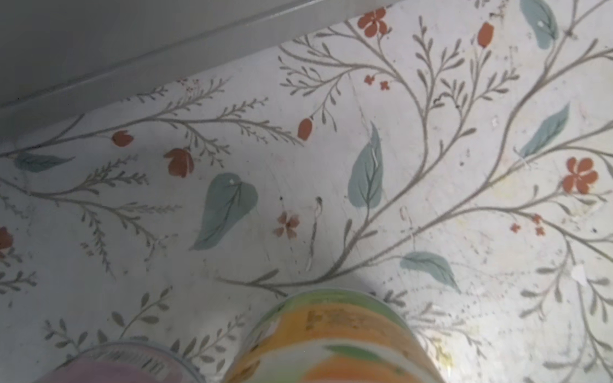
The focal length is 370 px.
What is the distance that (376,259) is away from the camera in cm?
15.0

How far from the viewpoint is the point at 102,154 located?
0.16 metres

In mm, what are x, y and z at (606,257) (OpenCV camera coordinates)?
(128, 27, 147)

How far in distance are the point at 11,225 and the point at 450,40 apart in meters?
0.19

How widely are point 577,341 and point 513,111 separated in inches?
3.73

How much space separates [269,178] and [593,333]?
0.15 m

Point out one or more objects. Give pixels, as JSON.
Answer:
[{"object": "orange can", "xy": [333, 345]}]

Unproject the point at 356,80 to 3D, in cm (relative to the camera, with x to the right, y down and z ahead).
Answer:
(2.1, -4.3, 15.6)

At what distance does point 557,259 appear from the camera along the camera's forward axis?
0.15 metres

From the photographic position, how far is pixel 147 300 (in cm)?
15.2

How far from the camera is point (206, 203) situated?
6.05 inches

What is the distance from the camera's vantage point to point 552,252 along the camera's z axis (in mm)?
148

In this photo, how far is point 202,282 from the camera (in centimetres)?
15.1

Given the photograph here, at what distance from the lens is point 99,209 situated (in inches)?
6.09

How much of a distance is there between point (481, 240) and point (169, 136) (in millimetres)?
135
